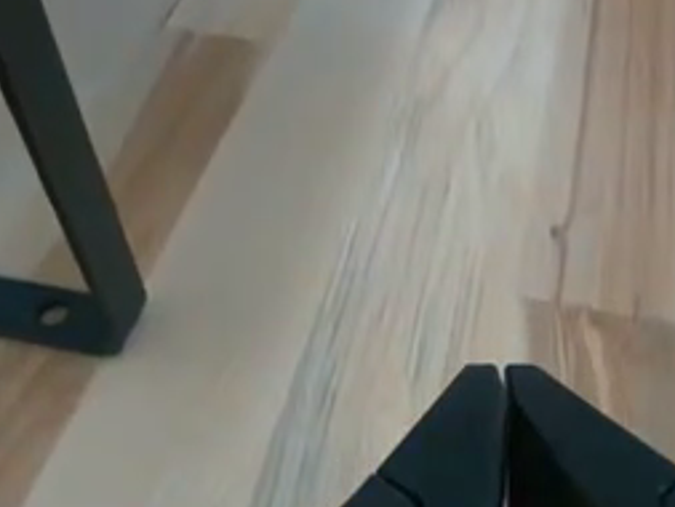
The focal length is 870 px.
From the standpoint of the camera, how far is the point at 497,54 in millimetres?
279

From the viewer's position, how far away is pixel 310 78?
27.4cm

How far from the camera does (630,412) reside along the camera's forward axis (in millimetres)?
189

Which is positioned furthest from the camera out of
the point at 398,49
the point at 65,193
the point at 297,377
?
the point at 398,49

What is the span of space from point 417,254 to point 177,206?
0.066 metres

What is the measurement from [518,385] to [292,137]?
0.170 m

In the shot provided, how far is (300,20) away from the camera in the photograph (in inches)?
11.65

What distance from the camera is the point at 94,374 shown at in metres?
0.204

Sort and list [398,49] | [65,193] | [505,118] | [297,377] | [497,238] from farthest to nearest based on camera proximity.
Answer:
[398,49] → [505,118] → [497,238] → [297,377] → [65,193]

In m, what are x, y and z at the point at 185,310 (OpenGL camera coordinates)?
(-0.036, -0.014, -0.215)

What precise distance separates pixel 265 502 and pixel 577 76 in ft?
0.548

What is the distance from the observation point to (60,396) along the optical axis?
0.200 m

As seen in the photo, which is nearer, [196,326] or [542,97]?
[196,326]

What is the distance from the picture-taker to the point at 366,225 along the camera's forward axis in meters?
0.231

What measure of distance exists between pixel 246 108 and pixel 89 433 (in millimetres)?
113

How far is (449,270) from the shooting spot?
0.719 feet

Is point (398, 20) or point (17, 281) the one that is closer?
point (17, 281)

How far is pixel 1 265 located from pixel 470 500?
185mm

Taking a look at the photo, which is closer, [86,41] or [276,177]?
[276,177]

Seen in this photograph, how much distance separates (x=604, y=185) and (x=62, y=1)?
195 mm

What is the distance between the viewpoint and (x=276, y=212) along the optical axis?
0.774 ft

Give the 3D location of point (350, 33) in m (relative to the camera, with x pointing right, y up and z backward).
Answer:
(0.005, 0.073, -0.289)

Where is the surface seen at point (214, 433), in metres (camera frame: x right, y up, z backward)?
(-0.026, -0.039, -0.192)
